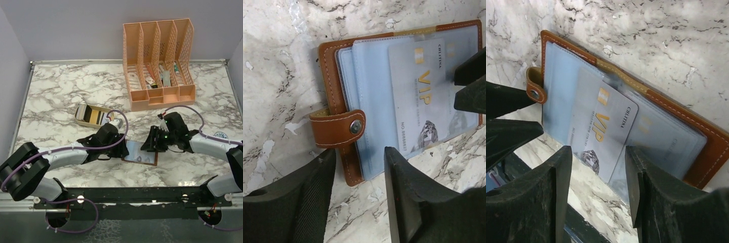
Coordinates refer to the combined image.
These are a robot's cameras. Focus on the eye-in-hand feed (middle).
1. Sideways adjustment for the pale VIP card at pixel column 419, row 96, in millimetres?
Roughly 46 millimetres to the right.
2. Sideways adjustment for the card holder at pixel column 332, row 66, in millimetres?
Roughly 16 millimetres to the left.
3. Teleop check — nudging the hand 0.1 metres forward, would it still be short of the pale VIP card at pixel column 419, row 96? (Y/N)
N
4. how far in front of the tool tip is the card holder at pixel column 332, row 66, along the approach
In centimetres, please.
It's 3.3 centimetres.
